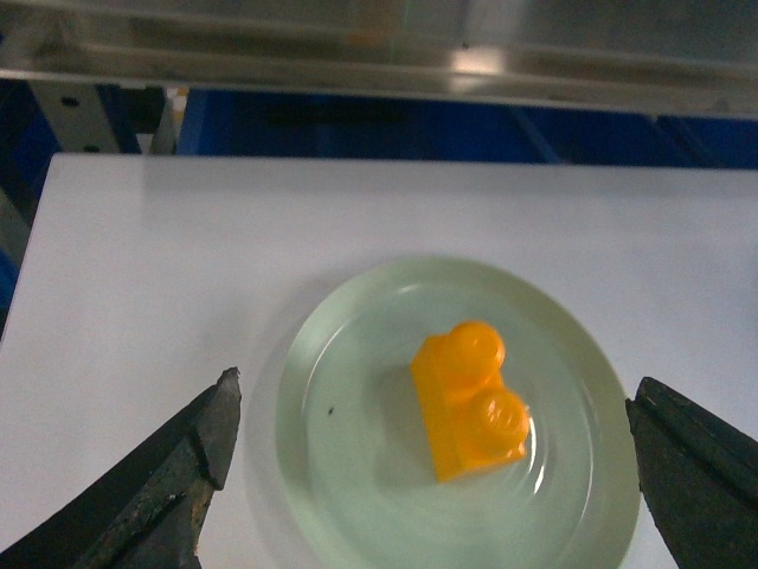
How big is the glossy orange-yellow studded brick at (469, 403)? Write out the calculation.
True span ≈ 5.9 cm
Edge pixels: (448, 333), (488, 466)
Apparent span = √((488 - 448)² + (466 - 333)²) = 139 px
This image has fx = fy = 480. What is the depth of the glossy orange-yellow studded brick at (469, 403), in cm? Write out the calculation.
Depth = focal length · true span / apparent span = 480 · 5.9 / 139 = 20.4 cm
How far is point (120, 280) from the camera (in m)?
0.261
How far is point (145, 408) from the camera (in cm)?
22.5
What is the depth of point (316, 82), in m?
0.259
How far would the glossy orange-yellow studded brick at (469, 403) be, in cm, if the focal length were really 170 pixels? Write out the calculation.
Depth = focal length · true span / apparent span = 170 · 5.9 / 139 = 7.2 cm
